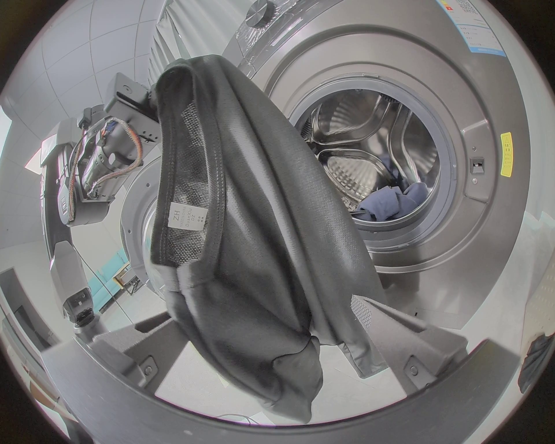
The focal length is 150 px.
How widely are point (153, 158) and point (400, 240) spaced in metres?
0.545

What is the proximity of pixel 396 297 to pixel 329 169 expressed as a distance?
0.502 metres

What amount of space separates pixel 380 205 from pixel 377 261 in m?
0.145

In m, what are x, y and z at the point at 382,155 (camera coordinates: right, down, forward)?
(0.327, -0.206, 0.390)

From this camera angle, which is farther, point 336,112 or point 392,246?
point 336,112

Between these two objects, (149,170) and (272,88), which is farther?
(149,170)

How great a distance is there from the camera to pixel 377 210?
0.345 m

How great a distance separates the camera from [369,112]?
340 millimetres

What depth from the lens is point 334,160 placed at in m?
0.541

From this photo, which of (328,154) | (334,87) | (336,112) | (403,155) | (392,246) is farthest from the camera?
(328,154)

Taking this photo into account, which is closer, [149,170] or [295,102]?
[295,102]

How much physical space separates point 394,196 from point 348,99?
32.5cm

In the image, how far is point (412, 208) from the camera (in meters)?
0.281

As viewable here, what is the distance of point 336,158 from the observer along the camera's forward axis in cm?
52.8

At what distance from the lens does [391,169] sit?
39.3 cm

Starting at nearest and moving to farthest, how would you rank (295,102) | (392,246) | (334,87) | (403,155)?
(334,87) → (295,102) → (392,246) → (403,155)

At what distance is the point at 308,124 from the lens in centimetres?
28.2

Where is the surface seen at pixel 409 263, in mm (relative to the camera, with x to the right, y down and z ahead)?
(265, 86, 237)

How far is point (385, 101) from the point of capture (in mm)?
292

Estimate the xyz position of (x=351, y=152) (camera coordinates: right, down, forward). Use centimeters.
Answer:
(25.7, -24.2, 46.7)

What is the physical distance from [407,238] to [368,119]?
1.198 feet

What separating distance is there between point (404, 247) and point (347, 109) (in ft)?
1.411

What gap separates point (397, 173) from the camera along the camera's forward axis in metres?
0.387
